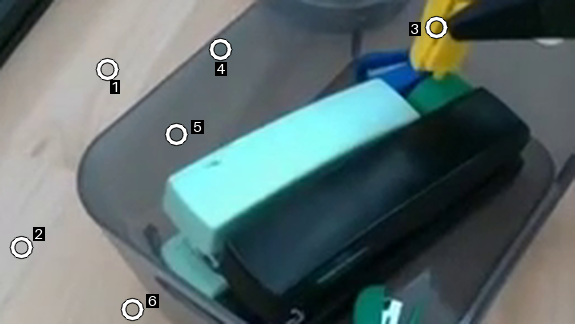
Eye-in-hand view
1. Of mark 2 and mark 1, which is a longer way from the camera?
Mark 1, I'd say.
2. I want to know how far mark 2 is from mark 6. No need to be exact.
Close to 2 inches.
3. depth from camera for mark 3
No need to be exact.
Somewhere near 11 inches.
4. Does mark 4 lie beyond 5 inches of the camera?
yes
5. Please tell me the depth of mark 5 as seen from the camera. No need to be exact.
Somewhere near 11 inches.
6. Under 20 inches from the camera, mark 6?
yes
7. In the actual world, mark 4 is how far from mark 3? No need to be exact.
The distance is about 3 inches.
